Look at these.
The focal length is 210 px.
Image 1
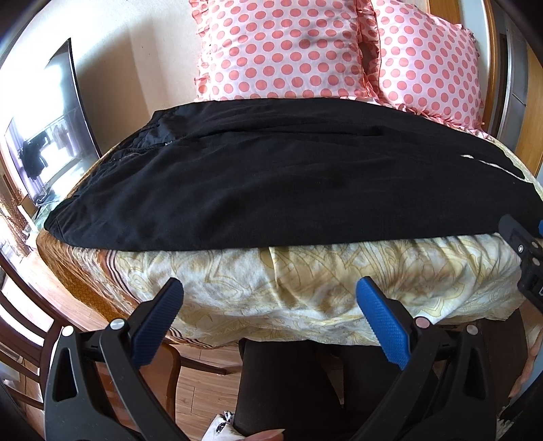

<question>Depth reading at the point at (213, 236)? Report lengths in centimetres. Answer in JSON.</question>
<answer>{"estimate_cm": 14.4}</answer>
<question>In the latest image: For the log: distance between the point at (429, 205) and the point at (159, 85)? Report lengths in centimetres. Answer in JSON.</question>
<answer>{"estimate_cm": 84.5}</answer>
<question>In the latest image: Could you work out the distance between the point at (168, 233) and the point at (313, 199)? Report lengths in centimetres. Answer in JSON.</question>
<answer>{"estimate_cm": 12.2}</answer>
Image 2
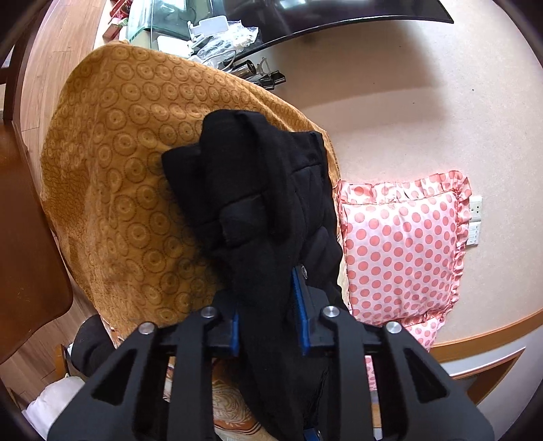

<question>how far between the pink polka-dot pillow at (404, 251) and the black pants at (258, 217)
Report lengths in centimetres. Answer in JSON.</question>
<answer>{"estimate_cm": 56.3}</answer>
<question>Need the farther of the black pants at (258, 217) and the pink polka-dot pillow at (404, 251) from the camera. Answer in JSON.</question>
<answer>{"estimate": "pink polka-dot pillow"}</answer>
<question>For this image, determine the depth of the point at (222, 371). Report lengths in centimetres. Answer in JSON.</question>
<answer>{"estimate_cm": 9.9}</answer>
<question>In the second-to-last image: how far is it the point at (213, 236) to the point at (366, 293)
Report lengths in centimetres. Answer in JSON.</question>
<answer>{"estimate_cm": 10.6}</answer>
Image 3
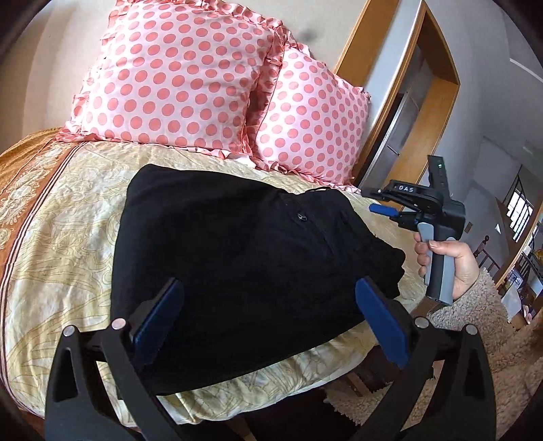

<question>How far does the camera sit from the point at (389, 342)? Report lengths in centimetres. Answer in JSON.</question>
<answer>{"estimate_cm": 6.7}</answer>
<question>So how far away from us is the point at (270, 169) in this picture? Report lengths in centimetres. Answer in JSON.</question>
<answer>{"estimate_cm": 55.1}</answer>
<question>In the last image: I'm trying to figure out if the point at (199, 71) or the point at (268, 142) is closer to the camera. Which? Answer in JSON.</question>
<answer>{"estimate": "point at (199, 71)"}</answer>
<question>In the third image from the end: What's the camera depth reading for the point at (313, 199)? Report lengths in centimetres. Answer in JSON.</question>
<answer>{"estimate_cm": 17.3}</answer>
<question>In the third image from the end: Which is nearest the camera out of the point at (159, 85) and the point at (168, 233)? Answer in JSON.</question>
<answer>{"estimate": "point at (168, 233)"}</answer>
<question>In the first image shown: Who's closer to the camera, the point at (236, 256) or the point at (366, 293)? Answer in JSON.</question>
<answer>{"estimate": "point at (366, 293)"}</answer>
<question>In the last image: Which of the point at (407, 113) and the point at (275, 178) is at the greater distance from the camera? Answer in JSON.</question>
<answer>{"estimate": "point at (407, 113)"}</answer>
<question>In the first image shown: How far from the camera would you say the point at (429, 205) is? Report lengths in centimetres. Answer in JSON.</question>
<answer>{"estimate_cm": 15.5}</answer>
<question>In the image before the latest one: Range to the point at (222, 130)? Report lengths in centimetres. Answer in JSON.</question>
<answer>{"estimate_cm": 8.2}</answer>
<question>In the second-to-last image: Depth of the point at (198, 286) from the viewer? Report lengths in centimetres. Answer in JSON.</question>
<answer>{"estimate_cm": 9.9}</answer>
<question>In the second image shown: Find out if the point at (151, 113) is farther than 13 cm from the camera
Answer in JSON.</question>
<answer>{"estimate": false}</answer>
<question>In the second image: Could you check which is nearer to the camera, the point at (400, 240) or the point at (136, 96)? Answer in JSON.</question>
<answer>{"estimate": "point at (136, 96)"}</answer>
